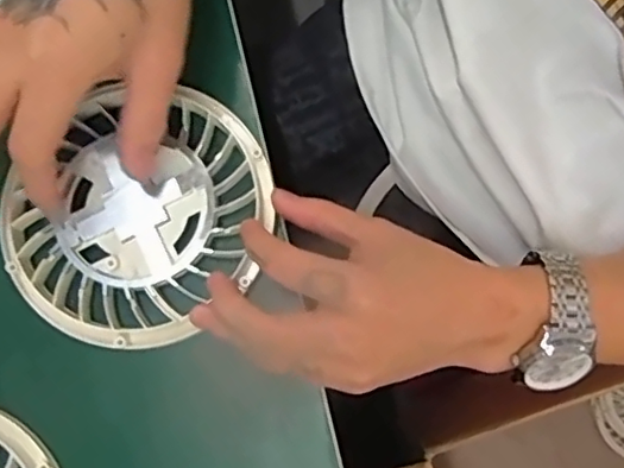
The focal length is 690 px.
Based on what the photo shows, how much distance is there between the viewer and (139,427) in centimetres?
34.7

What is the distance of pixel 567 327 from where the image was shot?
1.075 ft

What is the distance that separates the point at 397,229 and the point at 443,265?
28 mm

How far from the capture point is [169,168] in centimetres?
35.1

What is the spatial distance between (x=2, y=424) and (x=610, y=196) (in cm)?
34.4

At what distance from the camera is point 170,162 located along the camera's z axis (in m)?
0.351

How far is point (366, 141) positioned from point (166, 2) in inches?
7.08

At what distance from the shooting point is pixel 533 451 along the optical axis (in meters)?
1.017

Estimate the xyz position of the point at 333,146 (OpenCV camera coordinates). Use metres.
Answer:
(0.014, -0.055, 0.444)

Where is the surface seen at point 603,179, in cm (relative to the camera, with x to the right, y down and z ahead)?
(16.7, -3.1, 39.1)

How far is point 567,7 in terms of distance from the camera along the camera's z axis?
373 millimetres

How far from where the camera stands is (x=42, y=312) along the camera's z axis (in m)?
0.339

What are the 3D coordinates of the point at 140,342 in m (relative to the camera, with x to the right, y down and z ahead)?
(-0.081, 0.053, 0.333)

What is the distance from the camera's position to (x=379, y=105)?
45.5cm

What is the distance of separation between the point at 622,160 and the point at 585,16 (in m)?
0.084

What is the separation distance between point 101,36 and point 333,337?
0.515 ft

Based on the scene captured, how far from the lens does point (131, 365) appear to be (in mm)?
352
